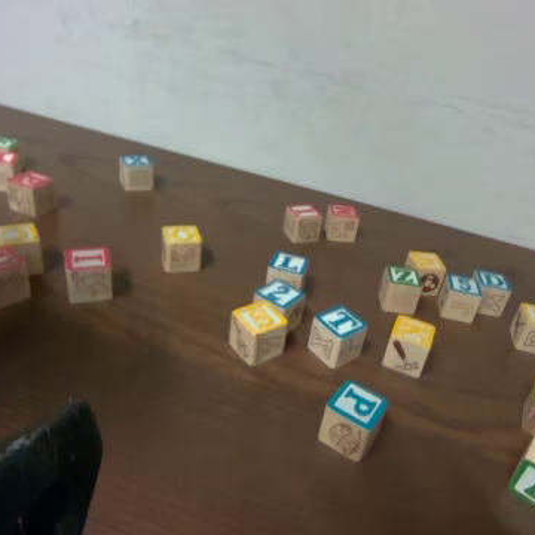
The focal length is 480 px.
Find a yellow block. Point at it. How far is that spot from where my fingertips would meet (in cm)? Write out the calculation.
Where the fingertips would meet: pixel (333, 442), depth ≈ 9.5 cm
Yellow block: pixel (413, 332), depth ≈ 36.1 cm
Forward = object depth - fingertip depth = 36.1 - 9.5 = 26.6 cm
Right of the fingertips ≈ 6.0 cm
Down from the fingertips ≈ 1.5 cm
Distance = sqrt(forward^2 + right^2 + down^2) = sqrt(26.6^2 + 6.0^2 + 1.5^2) = 27.3 cm
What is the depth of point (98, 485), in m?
0.250
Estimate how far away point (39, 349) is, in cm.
31.8
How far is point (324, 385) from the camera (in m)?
0.342
